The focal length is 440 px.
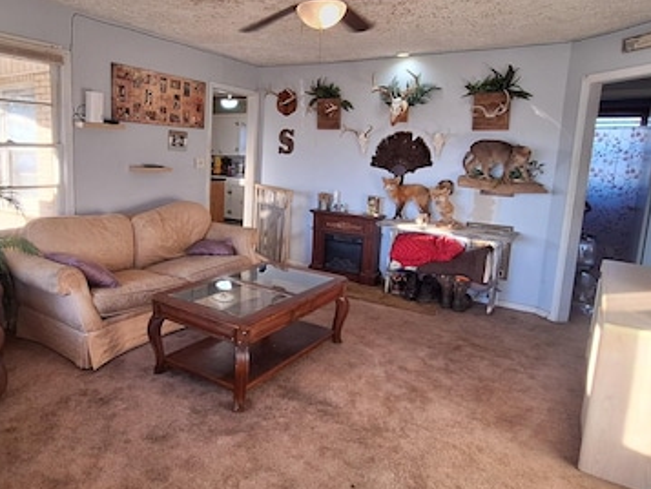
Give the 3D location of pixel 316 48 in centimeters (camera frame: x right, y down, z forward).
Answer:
(-13, -193, 427)

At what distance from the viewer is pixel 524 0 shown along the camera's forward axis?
2.96 meters

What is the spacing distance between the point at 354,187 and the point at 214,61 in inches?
81.6

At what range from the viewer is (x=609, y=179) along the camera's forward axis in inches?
243

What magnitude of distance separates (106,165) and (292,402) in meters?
2.54

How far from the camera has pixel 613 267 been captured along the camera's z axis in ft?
10.9

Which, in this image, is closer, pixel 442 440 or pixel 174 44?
pixel 442 440

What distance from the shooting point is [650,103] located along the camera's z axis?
557 cm

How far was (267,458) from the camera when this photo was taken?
6.65ft

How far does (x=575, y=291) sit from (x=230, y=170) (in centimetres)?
491

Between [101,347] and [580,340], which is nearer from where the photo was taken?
[101,347]

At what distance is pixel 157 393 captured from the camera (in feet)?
7.97

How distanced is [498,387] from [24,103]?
374 centimetres

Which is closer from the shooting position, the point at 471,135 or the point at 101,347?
the point at 101,347

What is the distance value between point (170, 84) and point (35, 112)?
4.44 feet

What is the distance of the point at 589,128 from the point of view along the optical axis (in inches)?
158

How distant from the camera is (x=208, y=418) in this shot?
2260 millimetres

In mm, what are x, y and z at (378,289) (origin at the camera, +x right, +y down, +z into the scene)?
(489, 446, 4767)

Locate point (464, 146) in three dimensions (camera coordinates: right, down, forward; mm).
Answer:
(1294, -971, 4534)

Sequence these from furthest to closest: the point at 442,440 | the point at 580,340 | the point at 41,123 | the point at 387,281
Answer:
the point at 387,281, the point at 580,340, the point at 41,123, the point at 442,440

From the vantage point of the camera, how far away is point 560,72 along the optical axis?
411cm

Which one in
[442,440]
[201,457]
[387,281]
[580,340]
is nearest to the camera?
[201,457]

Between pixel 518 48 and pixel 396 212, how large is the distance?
185 centimetres
